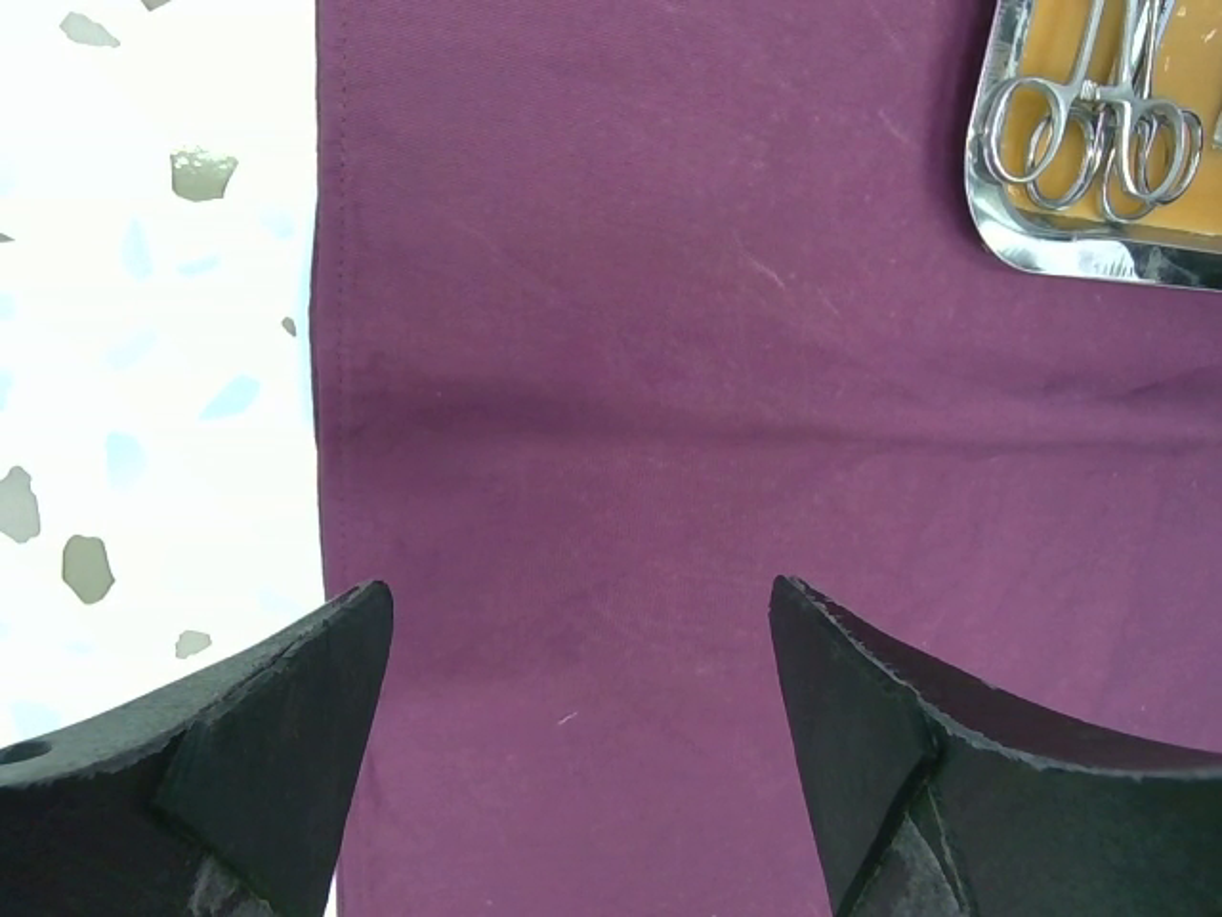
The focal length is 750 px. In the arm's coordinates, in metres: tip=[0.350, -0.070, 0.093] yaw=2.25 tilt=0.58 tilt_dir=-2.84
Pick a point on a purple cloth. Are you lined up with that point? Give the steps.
Purple cloth: at (673, 335)
Going straight down, the gripper lands at: (530, 467)
Offset right in the image ≈ 0.044 m
Offset up in the image ≈ 0.038 m
Image right, in the arm's axes = (cos(yaw), sin(yaw)) = (cos(2.25), sin(2.25)) = (-0.628, 0.778)
Image up, in the arm's axes = (-sin(yaw), cos(yaw)) = (-0.778, -0.628)
Move = offset right × image right + offset up × image up = 0.044 × (-0.628, 0.778) + 0.038 × (-0.778, -0.628) = (-0.057, 0.010) m
New position = tip + move = (0.350, -0.070) + (-0.057, 0.010) = (0.293, -0.060) m
Length of the move = √((-0.057)² + 0.010²) = 0.058 m
Lined up (within 0.02 m)? 0.058 ≥ 0.02, so no
